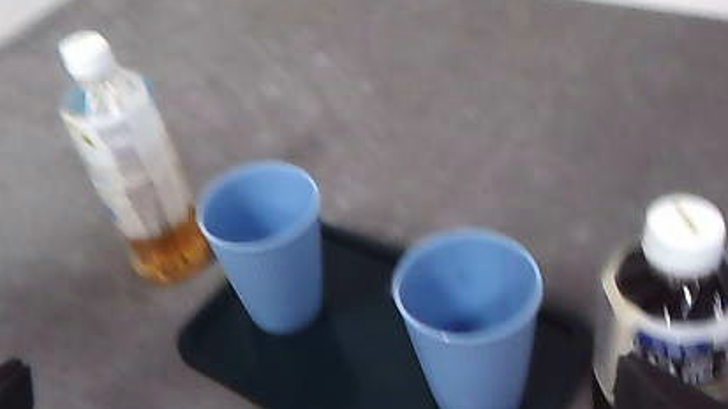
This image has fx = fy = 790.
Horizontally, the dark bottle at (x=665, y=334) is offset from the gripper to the right.
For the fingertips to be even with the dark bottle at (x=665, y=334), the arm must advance 19.2cm.
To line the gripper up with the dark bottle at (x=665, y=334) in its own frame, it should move 14.6cm to the right and 10.8cm down.
